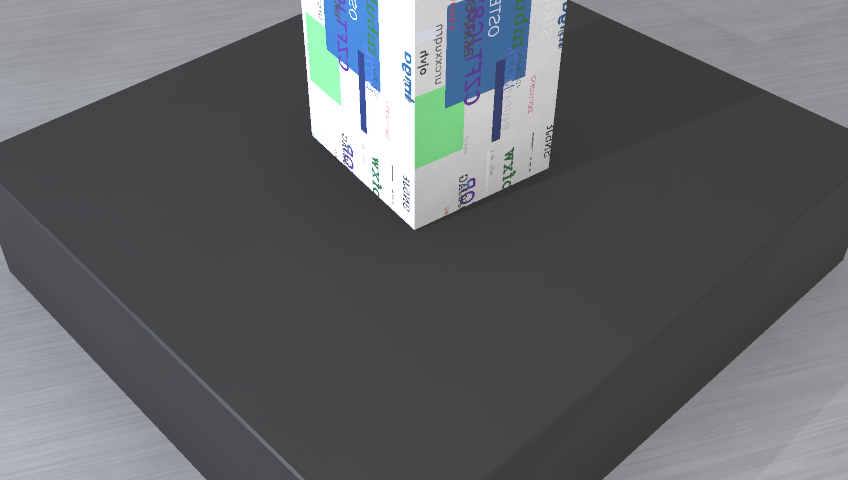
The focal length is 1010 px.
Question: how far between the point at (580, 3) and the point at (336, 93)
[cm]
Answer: 27.9cm

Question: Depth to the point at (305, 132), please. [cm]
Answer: 38.8cm

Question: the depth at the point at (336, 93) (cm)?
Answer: 35.3cm

